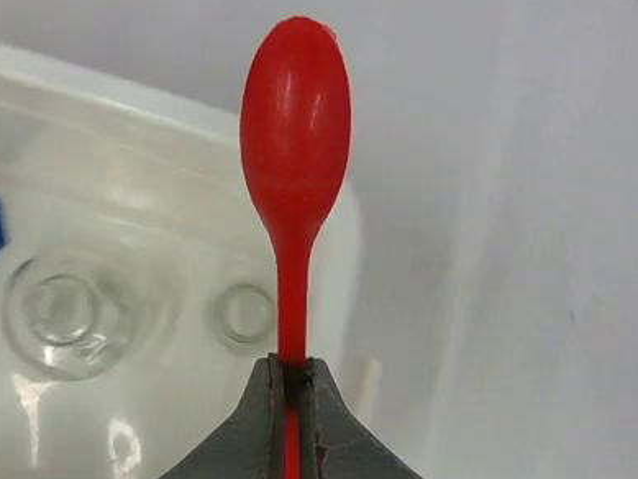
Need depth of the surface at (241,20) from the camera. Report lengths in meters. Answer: 0.458 m
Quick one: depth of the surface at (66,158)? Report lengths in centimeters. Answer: 32.2 cm
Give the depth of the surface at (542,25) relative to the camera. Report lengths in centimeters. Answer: 47.7 cm
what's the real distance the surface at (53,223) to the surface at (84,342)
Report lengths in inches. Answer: 4.1 in
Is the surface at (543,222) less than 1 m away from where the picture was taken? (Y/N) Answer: Y
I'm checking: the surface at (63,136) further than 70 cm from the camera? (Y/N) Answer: N
